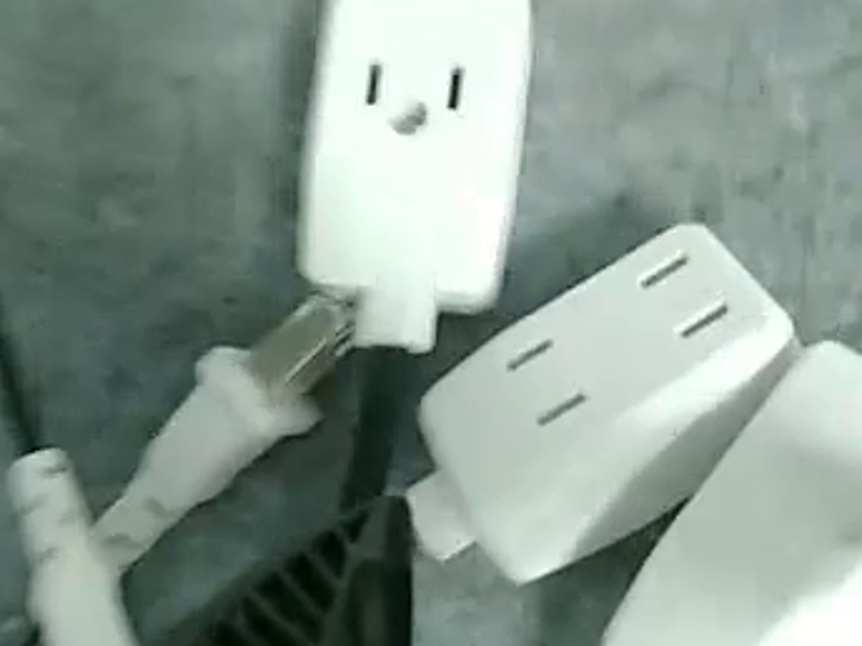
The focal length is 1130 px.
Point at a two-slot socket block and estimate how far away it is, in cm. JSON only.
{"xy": [577, 399], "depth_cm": 15.1}
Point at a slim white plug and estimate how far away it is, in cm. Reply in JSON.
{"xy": [239, 416], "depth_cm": 15.9}
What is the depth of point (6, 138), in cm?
19.1
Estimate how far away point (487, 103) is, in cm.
16.8
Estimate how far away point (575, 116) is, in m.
0.183
